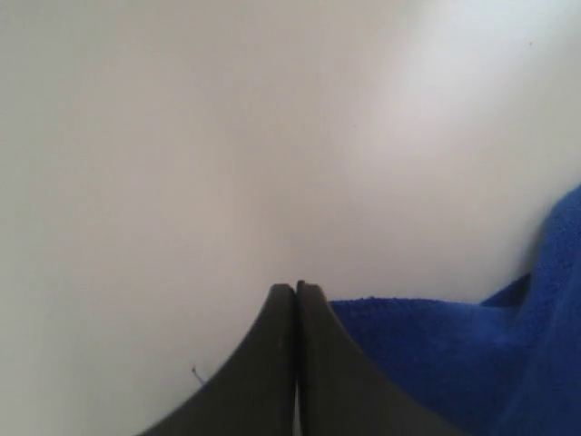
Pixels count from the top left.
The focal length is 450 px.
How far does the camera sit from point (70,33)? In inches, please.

8.8 in

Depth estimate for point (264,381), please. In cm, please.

7.3 cm

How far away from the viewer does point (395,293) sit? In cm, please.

18.7 cm

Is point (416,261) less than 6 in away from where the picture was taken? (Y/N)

N

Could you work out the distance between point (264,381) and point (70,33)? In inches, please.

8.5 in

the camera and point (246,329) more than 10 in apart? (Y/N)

N

